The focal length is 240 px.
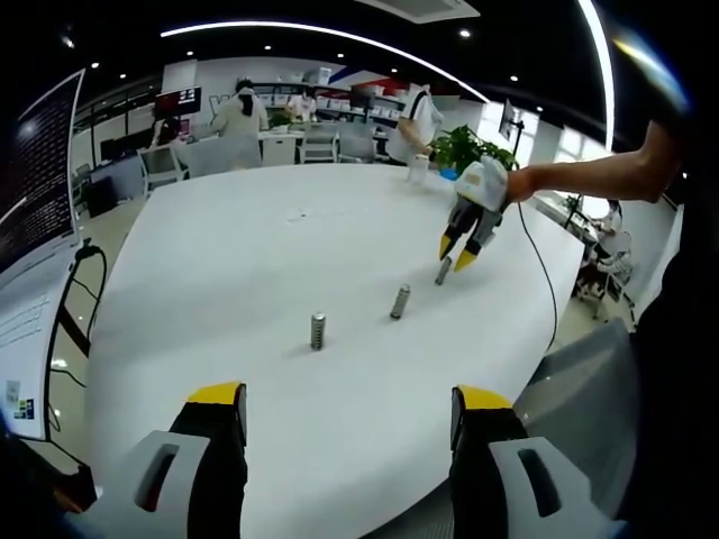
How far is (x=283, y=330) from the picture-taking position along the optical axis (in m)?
0.300

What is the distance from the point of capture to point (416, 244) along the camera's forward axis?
0.541 metres

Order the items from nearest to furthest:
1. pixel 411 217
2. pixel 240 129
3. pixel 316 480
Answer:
pixel 316 480 < pixel 411 217 < pixel 240 129

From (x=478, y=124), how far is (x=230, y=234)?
650.9 centimetres

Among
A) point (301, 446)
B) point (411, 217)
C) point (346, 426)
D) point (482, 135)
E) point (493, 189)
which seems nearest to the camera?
point (301, 446)

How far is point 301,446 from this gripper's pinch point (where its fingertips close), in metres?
0.138

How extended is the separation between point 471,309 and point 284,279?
0.326 m

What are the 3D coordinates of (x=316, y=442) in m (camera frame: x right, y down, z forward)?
(-0.036, 0.162, 0.194)

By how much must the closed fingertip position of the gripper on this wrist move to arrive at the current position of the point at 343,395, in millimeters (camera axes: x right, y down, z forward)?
(-14, 70, 126)

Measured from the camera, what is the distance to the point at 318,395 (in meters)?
0.237

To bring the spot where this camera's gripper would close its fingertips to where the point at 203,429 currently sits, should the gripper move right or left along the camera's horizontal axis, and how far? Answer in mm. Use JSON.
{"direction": "left", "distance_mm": 59}

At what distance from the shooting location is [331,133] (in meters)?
2.650

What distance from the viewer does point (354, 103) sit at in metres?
3.268

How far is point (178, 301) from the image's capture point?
30.1cm

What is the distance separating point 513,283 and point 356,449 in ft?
1.644

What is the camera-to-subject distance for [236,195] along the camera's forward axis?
2.157 feet

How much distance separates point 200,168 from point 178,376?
109.5 cm

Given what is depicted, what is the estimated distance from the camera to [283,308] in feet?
1.082

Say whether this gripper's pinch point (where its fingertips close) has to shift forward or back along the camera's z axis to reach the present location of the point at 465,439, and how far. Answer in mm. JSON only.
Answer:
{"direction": "back", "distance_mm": 47}

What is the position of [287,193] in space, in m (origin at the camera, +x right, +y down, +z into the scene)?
(-0.209, -0.273, 0.699)

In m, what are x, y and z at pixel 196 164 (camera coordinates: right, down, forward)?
(-0.766, -0.563, 0.874)

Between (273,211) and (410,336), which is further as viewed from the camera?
(273,211)

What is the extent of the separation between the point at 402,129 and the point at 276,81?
14.737 ft

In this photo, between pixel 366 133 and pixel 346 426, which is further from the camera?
pixel 366 133

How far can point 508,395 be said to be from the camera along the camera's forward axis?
0.250m

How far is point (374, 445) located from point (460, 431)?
0.532 feet

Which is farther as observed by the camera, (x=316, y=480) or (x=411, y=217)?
(x=411, y=217)
